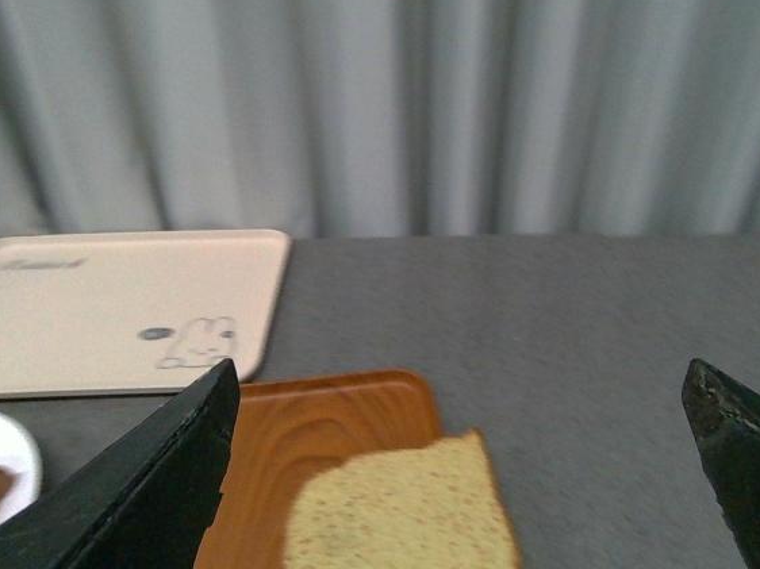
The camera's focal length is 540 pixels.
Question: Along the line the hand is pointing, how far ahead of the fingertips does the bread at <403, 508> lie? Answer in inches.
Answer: 5.7in in the pointing direction.

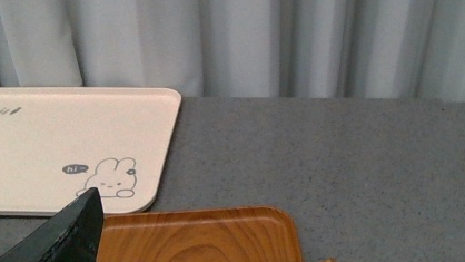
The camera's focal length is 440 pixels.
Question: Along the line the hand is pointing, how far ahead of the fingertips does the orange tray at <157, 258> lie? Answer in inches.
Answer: 8.7in in the pointing direction.

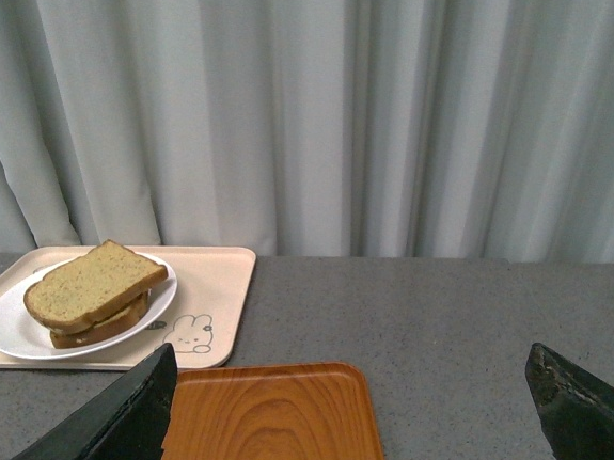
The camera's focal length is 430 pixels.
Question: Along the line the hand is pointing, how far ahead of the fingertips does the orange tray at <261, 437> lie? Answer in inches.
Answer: 7.4in in the pointing direction.

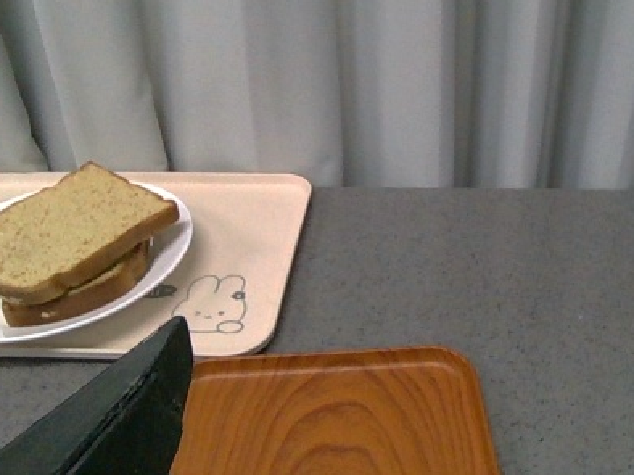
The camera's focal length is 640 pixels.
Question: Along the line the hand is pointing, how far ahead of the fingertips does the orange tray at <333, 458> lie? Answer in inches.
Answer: 7.5in in the pointing direction.

